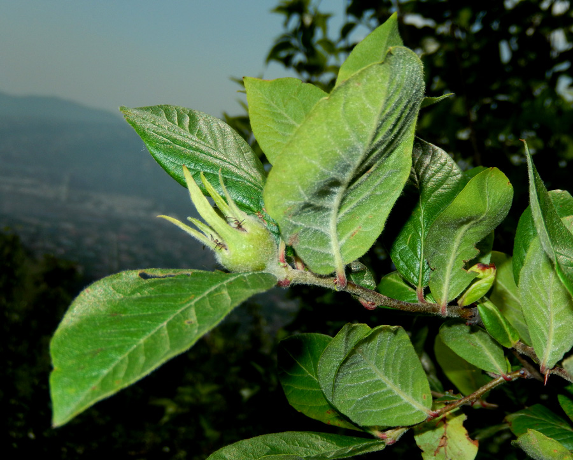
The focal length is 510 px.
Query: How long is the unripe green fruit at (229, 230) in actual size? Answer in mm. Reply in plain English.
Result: Best guess, 38 mm.
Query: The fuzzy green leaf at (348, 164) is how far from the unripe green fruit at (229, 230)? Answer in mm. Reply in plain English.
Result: 42 mm
